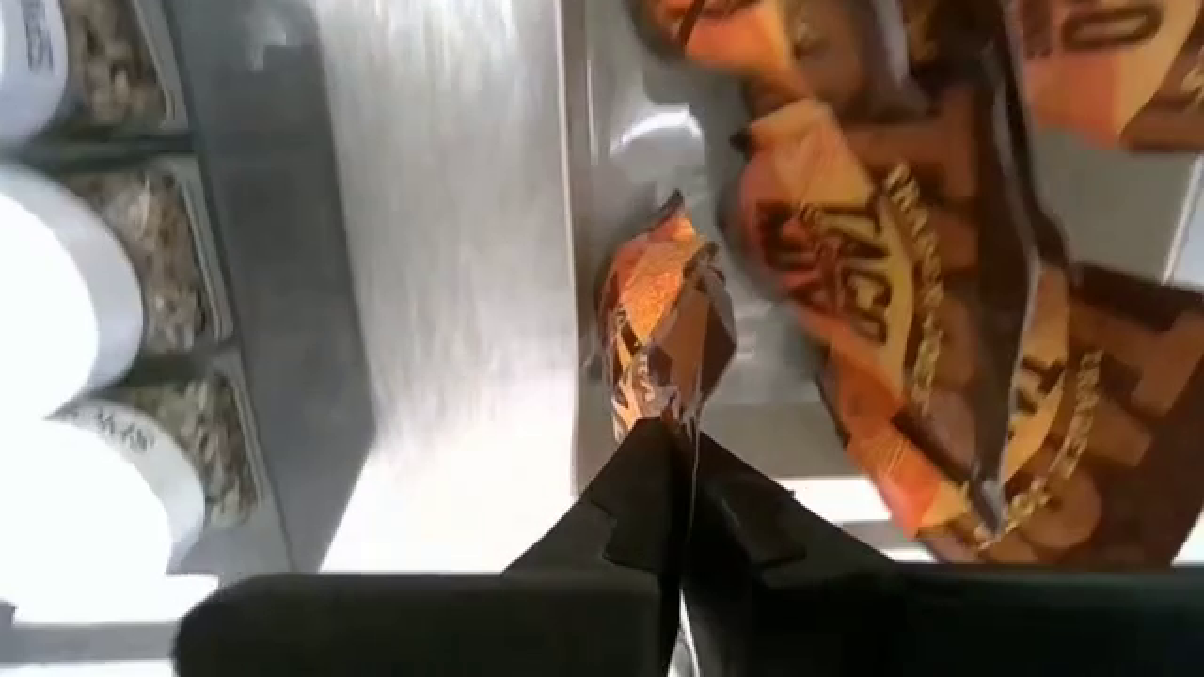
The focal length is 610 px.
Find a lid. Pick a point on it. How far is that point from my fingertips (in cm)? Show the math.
Where the fingertips would meet: pixel (670, 446), depth ≈ 10.9 cm
Lid: pixel (68, 283), depth ≈ 10.2 cm
Forward = object depth - fingertip depth = 10.2 - 10.9 = -0.7 cm
Right of the fingertips ≈ -10.2 cm
Down from the fingertips ≈ -2.9 cm
Distance = sqrt(forward^2 + right^2 + down^2) = sqrt((-0.7)^2 + (-10.2)^2 + (-2.9)^2) = 10.6 cm
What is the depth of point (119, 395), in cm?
12.0
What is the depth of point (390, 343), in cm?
22.5
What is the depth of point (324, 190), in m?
0.197
